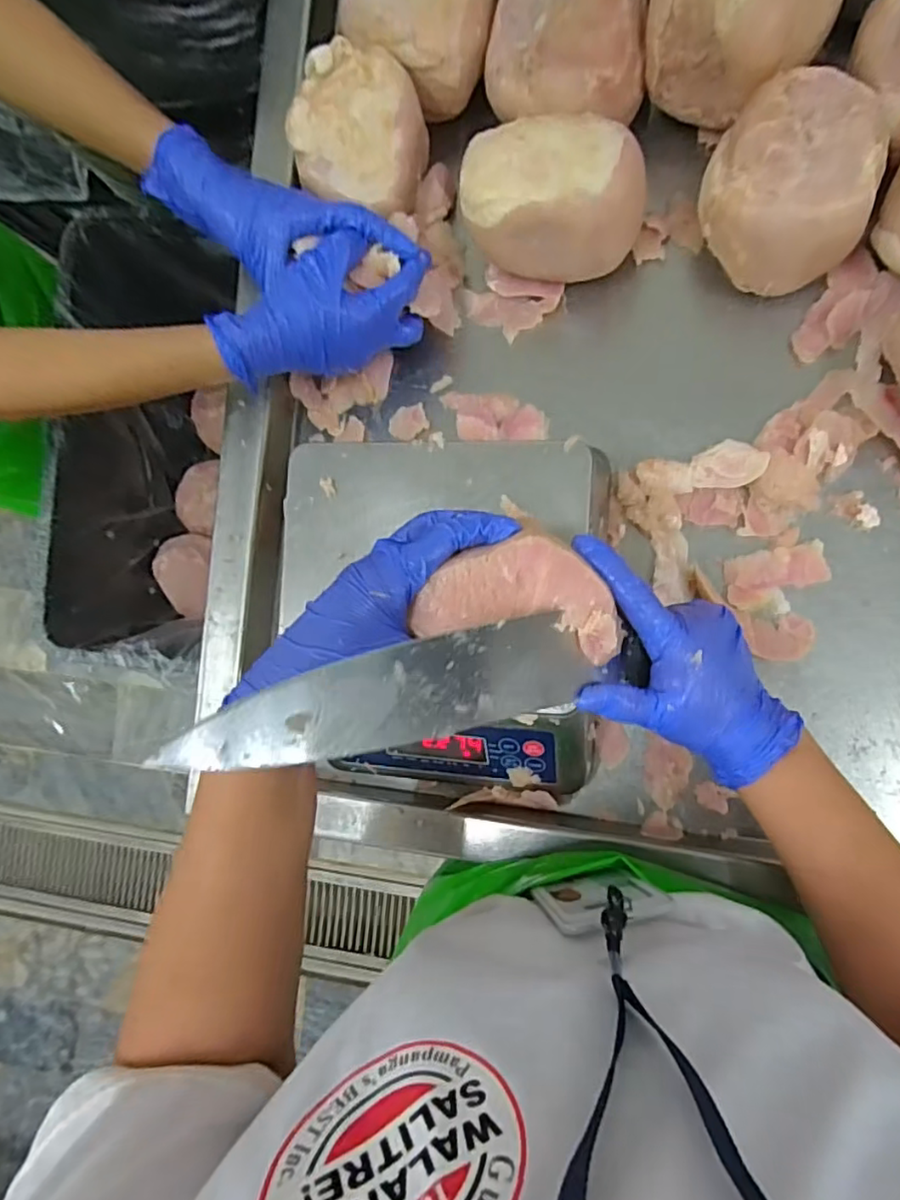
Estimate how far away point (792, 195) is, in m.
0.424
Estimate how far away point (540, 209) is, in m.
0.443
